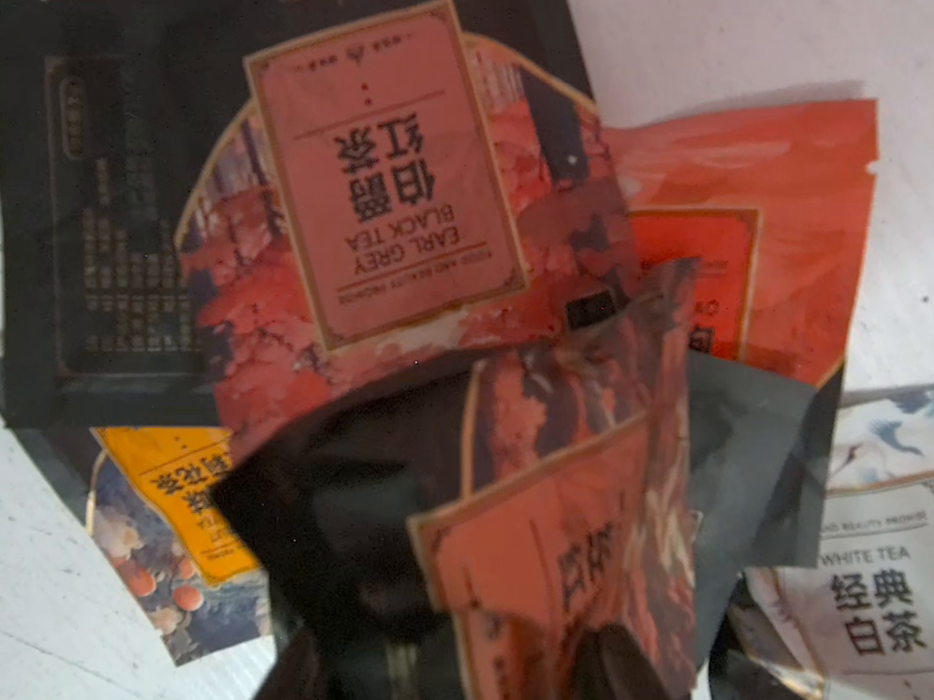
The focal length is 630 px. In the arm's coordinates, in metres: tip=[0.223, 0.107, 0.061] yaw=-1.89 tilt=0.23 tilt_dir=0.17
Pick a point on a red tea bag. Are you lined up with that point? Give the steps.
Red tea bag: at (557, 552)
Spot straight below the gripper: (485, 665)
Error right in the image ≈ 0.010 m
Error up in the image ≈ 0.027 m
Image right, in the arm's axes = (cos(yaw), sin(yaw)) = (cos(-1.89), sin(-1.89)) = (-0.314, -0.949)
Image up, in the arm's axes = (-sin(yaw), cos(yaw)) = (0.949, -0.314)
Move = error right · image right + error up · image up = 0.010 · (-0.314, -0.949) + 0.027 · (0.949, -0.314) = (0.022, -0.018) m
Target = tip + move = (0.223, 0.107) + (0.022, -0.018) = (0.245, 0.089) m
Distance to move = √(0.022² + (-0.018)²) = 0.028 m
Lined up (within 0.02 m)? 0.028 ≥ 0.02, so no
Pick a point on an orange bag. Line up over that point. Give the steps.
Orange bag: at (178, 495)
Spot straight below the gripper: (485, 665)
Error right in the image ≈ -0.081 m
Error up in the image ≈ -0.008 m (measured in the arm's xy plane; from this camera angle, the point appears above the landing spot)
Image right, in the arm's axes = (cos(yaw), sin(yaw)) = (cos(-1.89), sin(-1.89)) = (-0.314, -0.949)
Image up, in the arm's axes = (-sin(yaw), cos(yaw)) = (0.949, -0.314)
Move = error right · image right + error up · image up = -0.081 · (-0.314, -0.949) + (-0.008) · (0.949, -0.314) = (0.018, 0.079) m
Target = tip + move = (0.223, 0.107) + (0.018, 0.079) = (0.241, 0.186) m
Distance to move = √(0.018² + 0.079²) = 0.081 m
Already lined up (within 0.02 m)? 0.081 ≥ 0.02, so no
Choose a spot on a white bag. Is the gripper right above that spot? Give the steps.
White bag: at (889, 581)
Spot straight below the gripper: (485, 665)
Error right in the image ≈ 0.086 m
Error up in the image ≈ -0.017 m (measured in the arm's xy plane; from this camera angle, the point appears above the landing spot)
Image right, in the arm's axes = (cos(yaw), sin(yaw)) = (cos(-1.89), sin(-1.89)) = (-0.314, -0.949)
Image up, in the arm's axes = (-sin(yaw), cos(yaw)) = (0.949, -0.314)
Move = error right · image right + error up · image up = 0.086 · (-0.314, -0.949) + (-0.017) · (0.949, -0.314) = (-0.043, -0.076) m
Target = tip + move = (0.223, 0.107) + (-0.043, -0.076) = (0.180, 0.031) m
Distance to move = √((-0.043)² + (-0.076)²) = 0.087 m
Lined up (within 0.02 m)? 0.087 ≥ 0.02, so no
